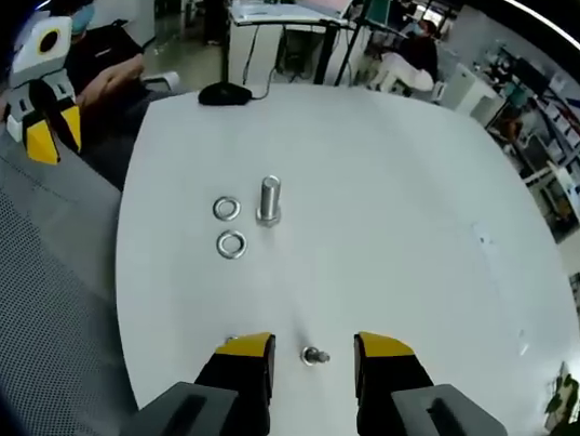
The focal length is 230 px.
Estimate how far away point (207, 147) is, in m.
0.327
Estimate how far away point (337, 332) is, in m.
0.236
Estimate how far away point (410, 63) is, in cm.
154.3
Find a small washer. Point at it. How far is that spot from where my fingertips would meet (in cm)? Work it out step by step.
Where the fingertips would meet: at (323, 327), depth ≈ 12.8 cm
Small washer: at (226, 235), depth ≈ 26.4 cm
Forward = object depth − fingertip depth = 26.4 − 12.8 = 13.6 cm
Right of the fingertips ≈ -10.6 cm
Down from the fingertips ≈ -5.4 cm
Distance = √(forward² + right² + down²) = √(13.6² + (-10.6)² + (-5.4)²) = 18.1 cm
